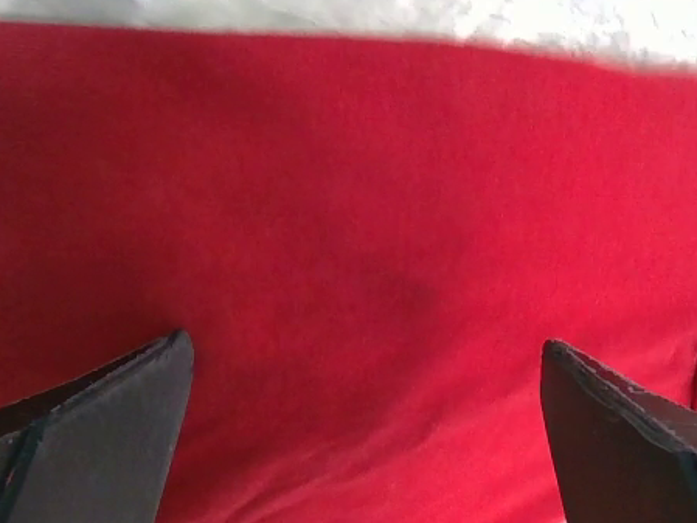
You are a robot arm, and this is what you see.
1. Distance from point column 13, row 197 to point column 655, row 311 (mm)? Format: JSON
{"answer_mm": 253}
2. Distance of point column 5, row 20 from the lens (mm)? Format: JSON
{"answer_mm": 113}
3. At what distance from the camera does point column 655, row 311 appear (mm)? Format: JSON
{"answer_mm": 267}
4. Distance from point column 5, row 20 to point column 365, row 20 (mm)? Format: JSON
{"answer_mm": 76}
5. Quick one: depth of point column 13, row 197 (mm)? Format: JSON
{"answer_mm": 123}
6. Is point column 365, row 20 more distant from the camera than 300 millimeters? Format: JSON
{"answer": false}
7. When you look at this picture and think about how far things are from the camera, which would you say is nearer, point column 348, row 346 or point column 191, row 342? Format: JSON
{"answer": "point column 191, row 342"}
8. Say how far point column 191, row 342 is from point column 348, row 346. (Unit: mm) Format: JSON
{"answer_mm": 48}
